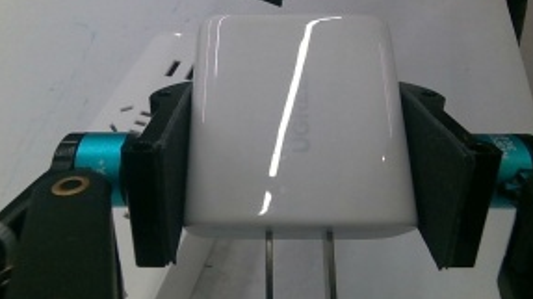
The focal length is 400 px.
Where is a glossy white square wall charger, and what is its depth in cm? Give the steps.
Position in the image: (298, 169)
Endpoints: (192, 126), (402, 126)
Apparent size = 402 − 192 = 210 px
Actual size ≈ 4.8 cm
Distance = focal length × actual size / apparent size = 400 × 4.8 / 210 = 9.1 cm
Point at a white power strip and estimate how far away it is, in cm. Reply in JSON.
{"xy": [158, 286], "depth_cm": 16.3}
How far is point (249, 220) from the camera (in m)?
0.087
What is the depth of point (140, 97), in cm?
23.2
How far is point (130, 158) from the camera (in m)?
0.073
